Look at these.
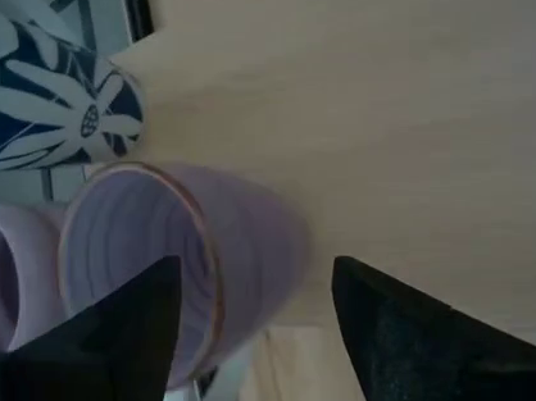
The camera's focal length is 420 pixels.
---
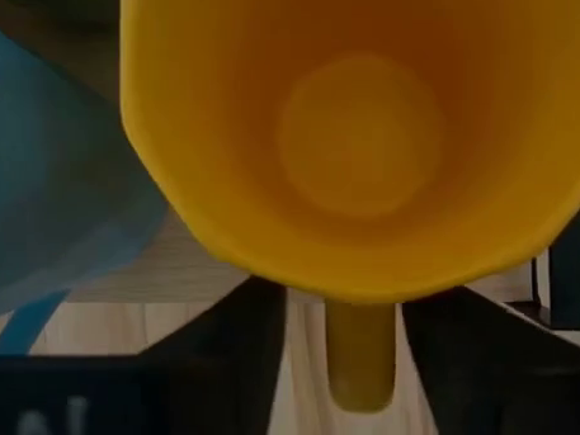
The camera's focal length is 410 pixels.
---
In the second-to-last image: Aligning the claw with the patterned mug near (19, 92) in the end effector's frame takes 11.0 cm left and 3.9 cm up.
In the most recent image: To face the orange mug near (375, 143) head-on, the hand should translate 0.8 cm right and 3.2 cm up.
